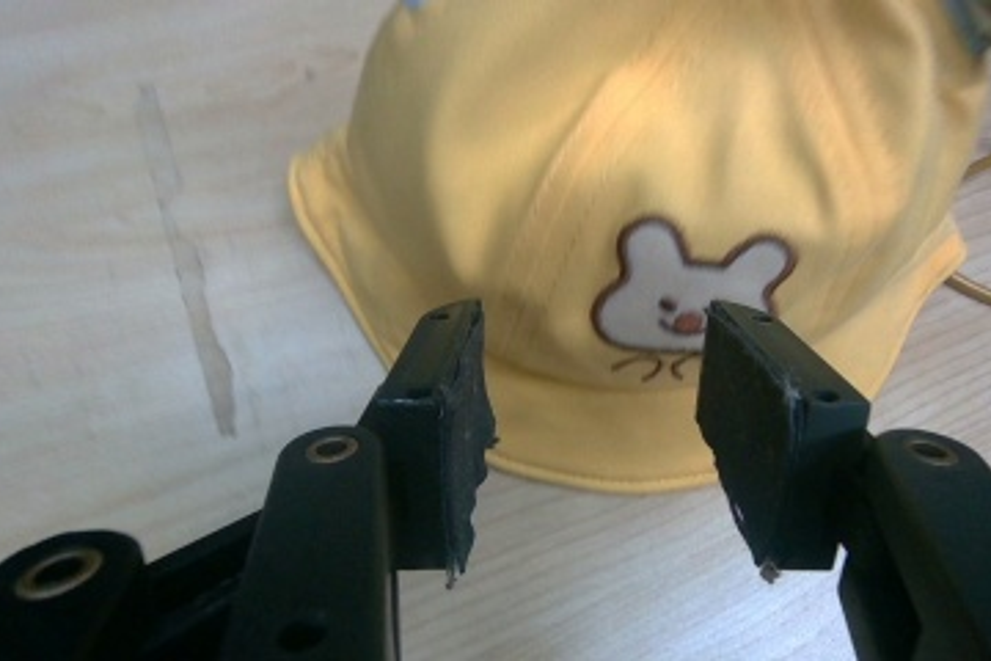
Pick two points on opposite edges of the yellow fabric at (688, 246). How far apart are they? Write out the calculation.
Real size ≈ 23.2 cm
Endpoints: (315, 246), (962, 246)
Size in pixels = 962 − 315 = 647 px
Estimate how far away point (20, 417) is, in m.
0.19
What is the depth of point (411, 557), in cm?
7.9
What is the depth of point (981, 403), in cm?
22.4
